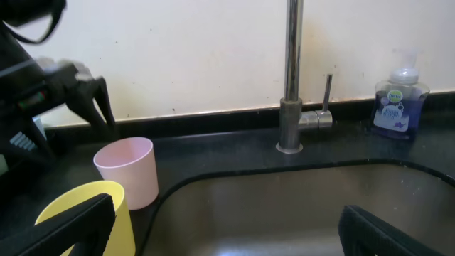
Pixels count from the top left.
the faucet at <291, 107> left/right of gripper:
Right.
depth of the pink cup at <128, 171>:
29.2 cm.
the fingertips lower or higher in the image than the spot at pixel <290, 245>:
Higher.
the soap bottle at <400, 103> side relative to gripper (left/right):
Right.
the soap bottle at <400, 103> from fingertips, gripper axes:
Right 30.3 cm; down 7.6 cm; forward 32.0 cm.
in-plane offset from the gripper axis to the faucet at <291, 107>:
Right 10.0 cm; down 7.1 cm.
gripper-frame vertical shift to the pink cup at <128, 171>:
Down 10.7 cm.
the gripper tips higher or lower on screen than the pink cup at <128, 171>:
Lower.
